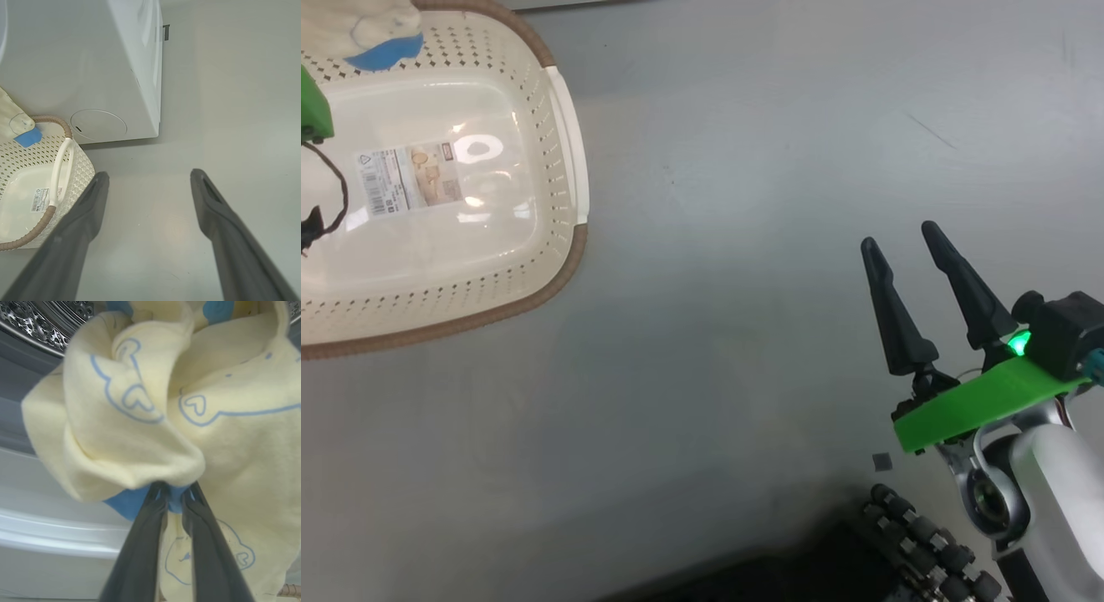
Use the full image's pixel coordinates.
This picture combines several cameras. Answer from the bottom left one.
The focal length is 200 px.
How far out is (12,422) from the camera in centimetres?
9.9

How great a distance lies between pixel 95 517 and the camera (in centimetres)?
15.2

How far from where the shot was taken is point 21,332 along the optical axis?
0.508 feet

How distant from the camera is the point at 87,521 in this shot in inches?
6.03

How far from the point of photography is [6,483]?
13.1cm

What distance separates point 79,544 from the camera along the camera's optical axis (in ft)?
0.488

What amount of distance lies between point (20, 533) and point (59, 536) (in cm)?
2.5

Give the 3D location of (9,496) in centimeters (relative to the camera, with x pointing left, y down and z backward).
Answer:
(9.0, 2.9, -13.9)

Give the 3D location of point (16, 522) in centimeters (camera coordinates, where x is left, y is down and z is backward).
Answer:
(9.1, 4.9, -14.6)

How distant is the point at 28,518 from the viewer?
0.489 ft

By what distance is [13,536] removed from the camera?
0.474 feet
